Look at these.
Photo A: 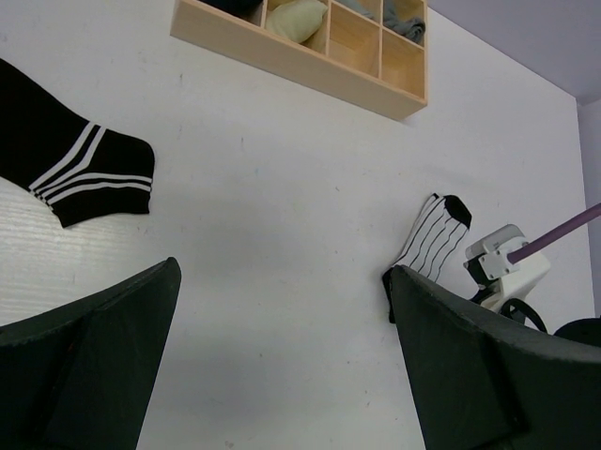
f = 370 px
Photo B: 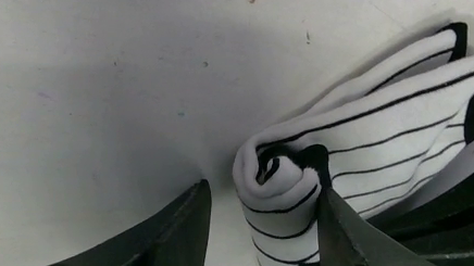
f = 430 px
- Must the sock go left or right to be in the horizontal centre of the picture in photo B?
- Left
